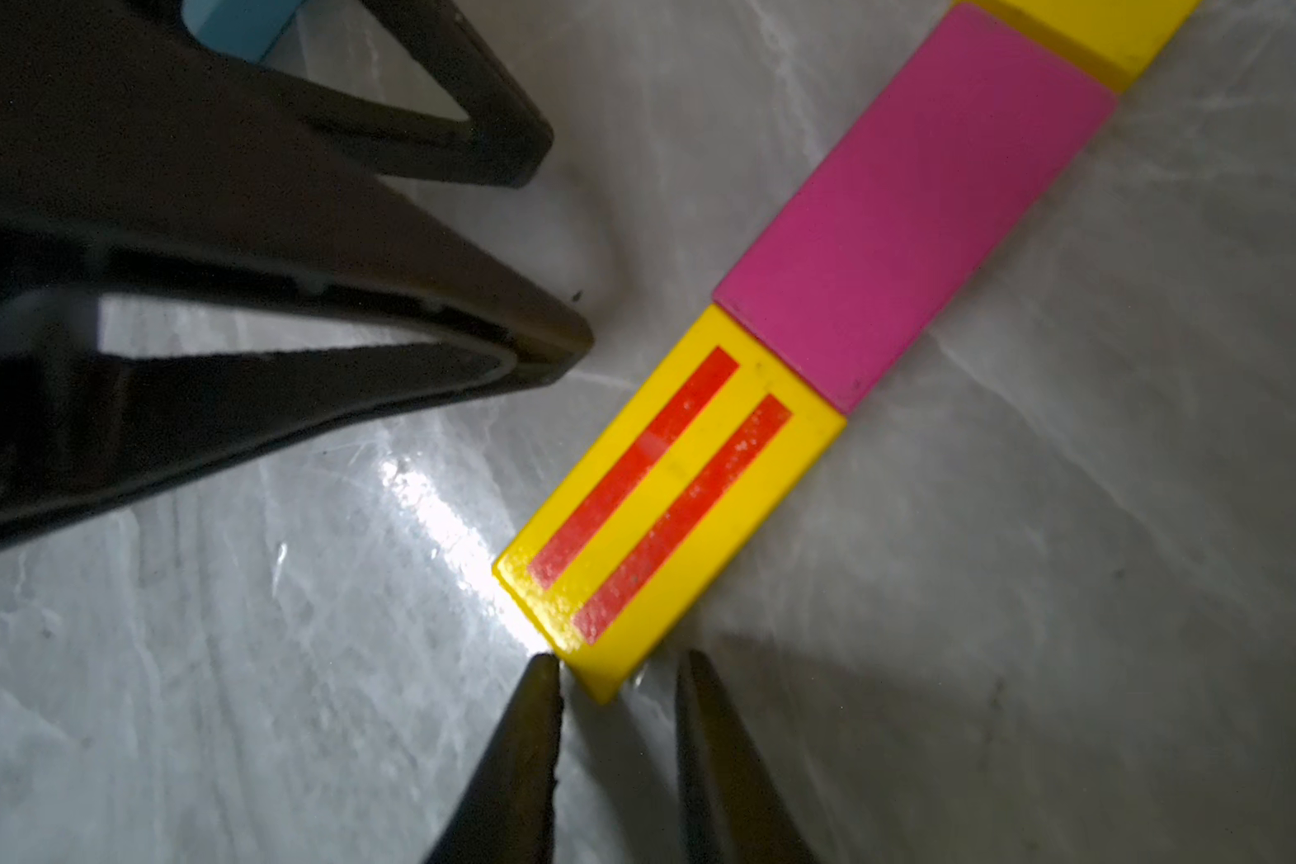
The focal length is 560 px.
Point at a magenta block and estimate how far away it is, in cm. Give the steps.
Position in the image: (990, 112)
Opposite edges: (778, 355), (1042, 48)
Apparent span = sqrt((1042 - 778)**2 + (355 - 48)**2) = 405 px
Actual span ~ 6.0 cm
Depth = focal length * actual span / apparent span = 560 * 6.0 / 405 = 8.3 cm
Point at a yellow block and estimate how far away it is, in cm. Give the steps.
Position in the image: (720, 432)
Opposite edges: (545, 635), (780, 362)
Apparent span = sqrt((780 - 545)**2 + (635 - 362)**2) = 360 px
Actual span ~ 5.6 cm
Depth = focal length * actual span / apparent span = 560 * 5.6 / 360 = 8.7 cm
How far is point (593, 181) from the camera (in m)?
0.116
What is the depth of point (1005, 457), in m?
0.093
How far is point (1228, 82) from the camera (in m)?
0.093
